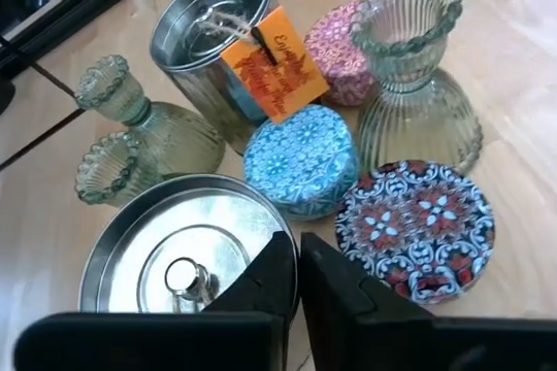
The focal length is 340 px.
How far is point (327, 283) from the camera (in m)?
0.072
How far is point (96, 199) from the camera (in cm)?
16.1
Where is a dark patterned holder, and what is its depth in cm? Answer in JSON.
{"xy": [416, 222], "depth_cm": 13.8}
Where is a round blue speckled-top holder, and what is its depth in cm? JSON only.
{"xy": [301, 156], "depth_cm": 17.9}
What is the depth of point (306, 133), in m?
0.183
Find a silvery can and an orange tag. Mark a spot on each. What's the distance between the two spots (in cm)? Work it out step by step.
Silvery can: at (189, 45), depth ≈ 17.8 cm
Orange tag: at (285, 86), depth ≈ 17.4 cm
Gap across the image ≈ 5.6 cm
Depth gap = 17.8 − 17.4 = 0.4 cm
Total distance = √(gap across the image² + depth gap²) = √(5.6² + 0.4²) = 5.6 cm
